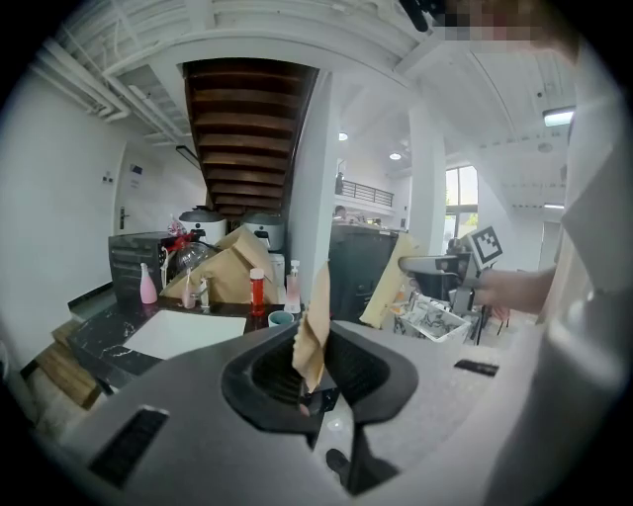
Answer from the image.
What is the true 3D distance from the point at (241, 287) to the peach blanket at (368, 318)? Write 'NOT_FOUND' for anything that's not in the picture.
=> NOT_FOUND
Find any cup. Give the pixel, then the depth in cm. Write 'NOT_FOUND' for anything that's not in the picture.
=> (282, 317), 48.8 cm
